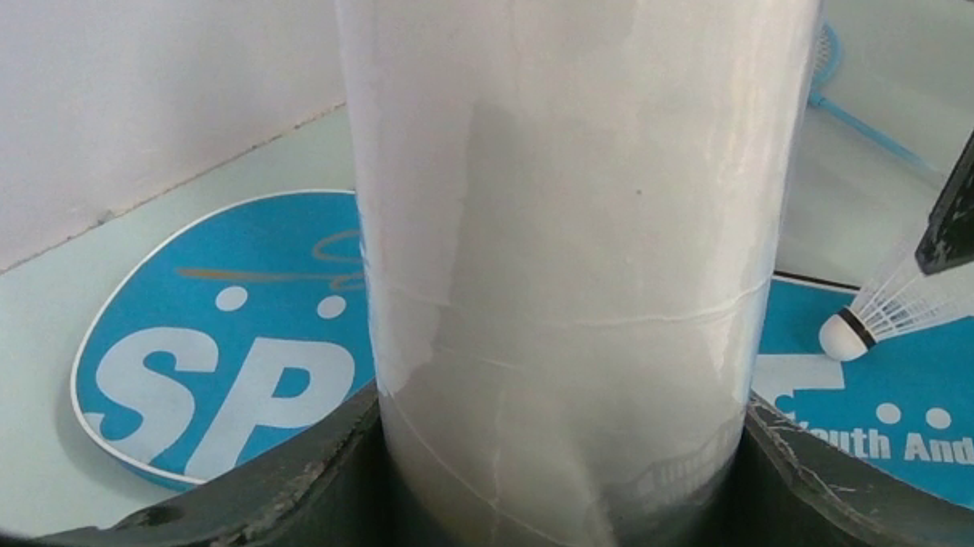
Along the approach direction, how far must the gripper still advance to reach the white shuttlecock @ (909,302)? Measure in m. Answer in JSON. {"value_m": 0.167}
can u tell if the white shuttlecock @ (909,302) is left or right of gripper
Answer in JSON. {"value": "right"}
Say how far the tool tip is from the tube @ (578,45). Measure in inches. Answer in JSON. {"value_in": 3.6}
